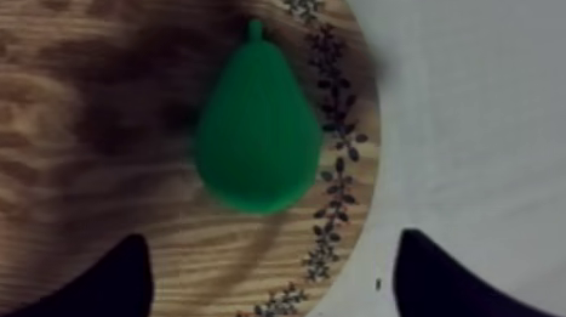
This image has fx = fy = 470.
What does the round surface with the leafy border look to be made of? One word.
Wood
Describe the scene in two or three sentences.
A green toy pear lies on a round, wood-grained surface with a dark leafy pattern near its edge. A pale, whitish surface is visible to the right. Two dark gripper fingers show at the bottom of the view.
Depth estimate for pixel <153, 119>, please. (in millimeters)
Looks like 241mm.
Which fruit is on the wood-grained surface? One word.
Pear
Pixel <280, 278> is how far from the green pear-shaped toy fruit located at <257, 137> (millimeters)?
About 107mm, straight-line.
